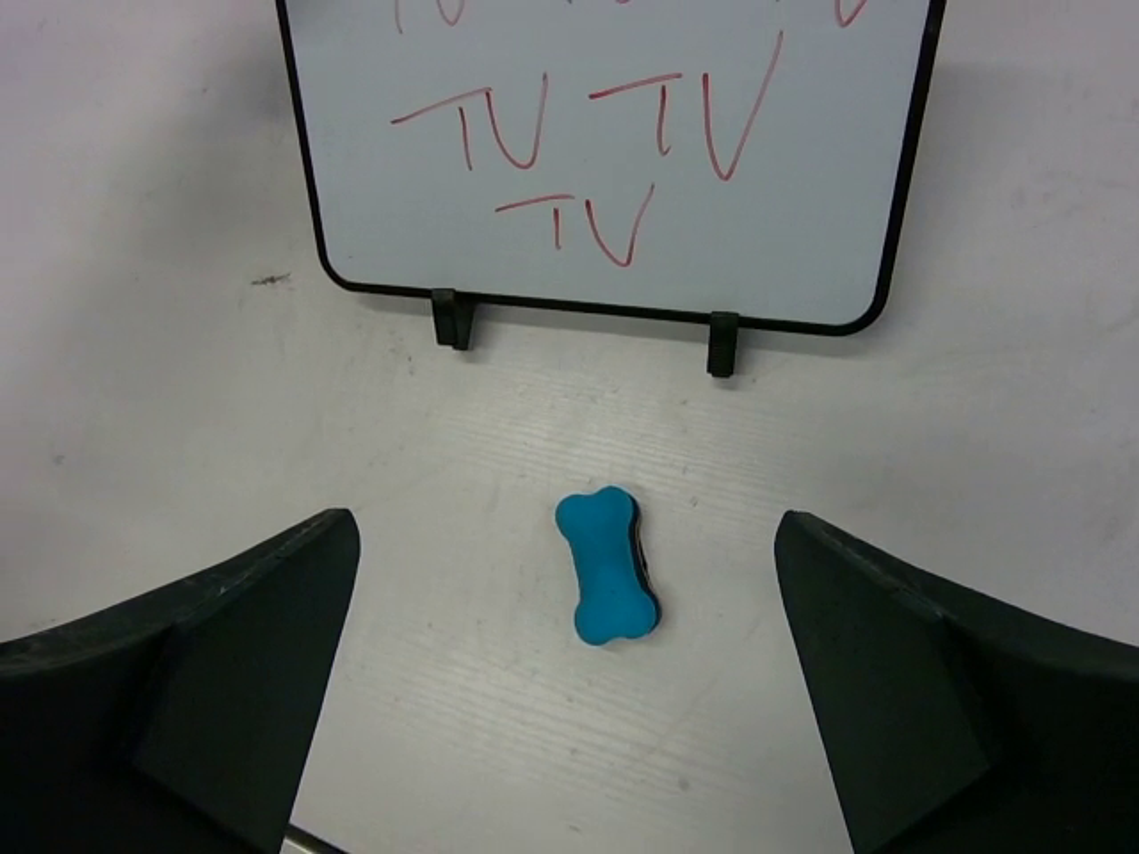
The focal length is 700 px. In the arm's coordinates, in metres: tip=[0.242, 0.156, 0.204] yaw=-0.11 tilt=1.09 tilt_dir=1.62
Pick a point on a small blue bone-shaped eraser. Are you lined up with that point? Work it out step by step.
Small blue bone-shaped eraser: at (618, 605)
Spot straight below the gripper: (678, 544)
Error right in the picture ≈ -0.026 m
Error up in the picture ≈ -0.028 m
Picture right, in the arm's axes = (cos(yaw), sin(yaw)) = (cos(-0.11), sin(-0.11)) = (0.994, -0.110)
Picture up, in the arm's axes = (-sin(yaw), cos(yaw)) = (0.110, 0.994)
Move = error right * picture right + error up * picture up = -0.026 * (0.994, -0.110) + (-0.028) * (0.110, 0.994) = (-0.029, -0.025) m
New position = tip + move = (0.242, 0.156) + (-0.029, -0.025) = (0.213, 0.131) m
Distance to move = sqrt((-0.029)^2 + (-0.025)^2) = 0.038 m
Lined up (within 0.02 m)? 0.038 >= 0.02, so no
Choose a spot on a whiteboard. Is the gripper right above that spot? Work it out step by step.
Whiteboard: at (670, 159)
Spot straight below the gripper: (678, 544)
Error right in the picture ≈ 0.010 m
Error up in the picture ≈ 0.168 m
Picture right, in the arm's axes = (cos(yaw), sin(yaw)) = (cos(-0.11), sin(-0.11)) = (0.994, -0.110)
Picture up, in the arm's axes = (-sin(yaw), cos(yaw)) = (0.110, 0.994)
Move = error right * picture right + error up * picture up = 0.010 * (0.994, -0.110) + 0.168 * (0.110, 0.994) = (0.028, 0.166) m
New position = tip + move = (0.242, 0.156) + (0.028, 0.166) = (0.270, 0.322) m
Distance to move = sqrt(0.028^2 + 0.166^2) = 0.168 m
Lined up (within 0.02 m)? 0.168 >= 0.02, so no
